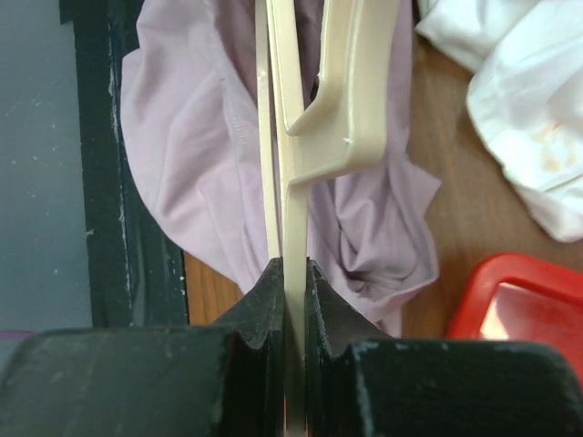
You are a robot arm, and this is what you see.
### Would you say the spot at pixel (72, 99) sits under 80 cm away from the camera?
yes

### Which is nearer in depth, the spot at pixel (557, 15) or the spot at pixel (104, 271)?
spot at pixel (557, 15)

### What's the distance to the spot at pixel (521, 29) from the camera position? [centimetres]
21.7

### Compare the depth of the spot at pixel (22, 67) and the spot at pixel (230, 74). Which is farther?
spot at pixel (22, 67)

